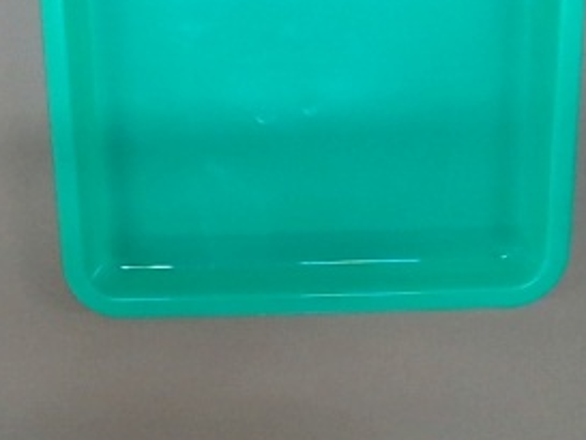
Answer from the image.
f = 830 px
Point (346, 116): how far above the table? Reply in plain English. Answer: Its height is 0.0 centimeters.
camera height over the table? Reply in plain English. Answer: It's 54.2 centimeters up.
